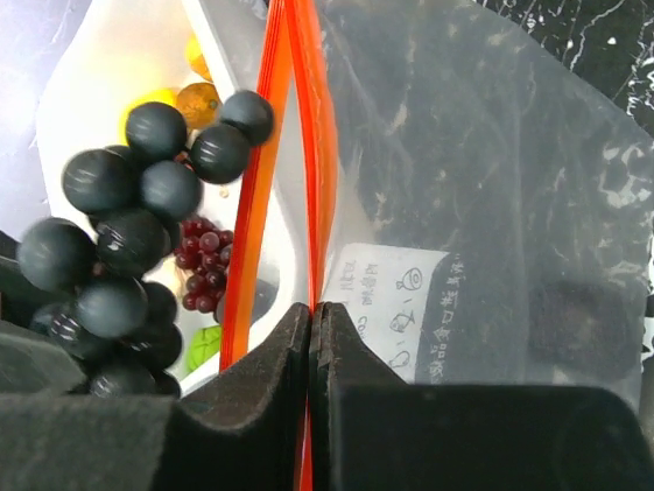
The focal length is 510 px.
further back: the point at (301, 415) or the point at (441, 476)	point at (301, 415)
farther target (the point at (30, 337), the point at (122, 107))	point at (122, 107)
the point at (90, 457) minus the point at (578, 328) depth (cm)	-30
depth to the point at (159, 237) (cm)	14
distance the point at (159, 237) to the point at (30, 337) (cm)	5
